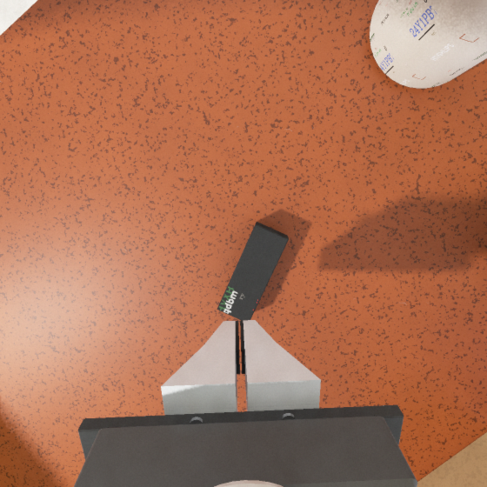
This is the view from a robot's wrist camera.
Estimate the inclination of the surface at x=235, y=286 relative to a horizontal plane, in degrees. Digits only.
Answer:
0
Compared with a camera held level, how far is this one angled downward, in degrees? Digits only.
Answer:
80
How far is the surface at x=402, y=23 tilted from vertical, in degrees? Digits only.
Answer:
0
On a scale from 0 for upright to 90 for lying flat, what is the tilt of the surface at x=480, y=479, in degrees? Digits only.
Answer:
0
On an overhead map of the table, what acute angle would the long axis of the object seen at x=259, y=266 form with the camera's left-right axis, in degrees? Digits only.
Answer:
66
